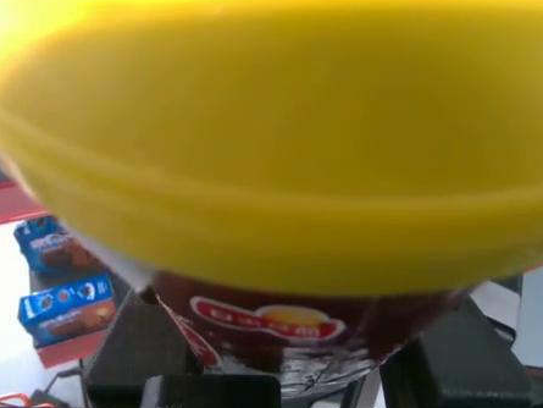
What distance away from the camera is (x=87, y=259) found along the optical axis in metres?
0.731

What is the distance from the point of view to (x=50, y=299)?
606 millimetres

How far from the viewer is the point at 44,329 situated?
24.38 inches

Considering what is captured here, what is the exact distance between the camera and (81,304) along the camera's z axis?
61.8 centimetres

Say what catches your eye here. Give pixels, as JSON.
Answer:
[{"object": "lid", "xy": [277, 128]}]

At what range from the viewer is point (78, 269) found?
72.3 cm

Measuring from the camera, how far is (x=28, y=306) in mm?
595
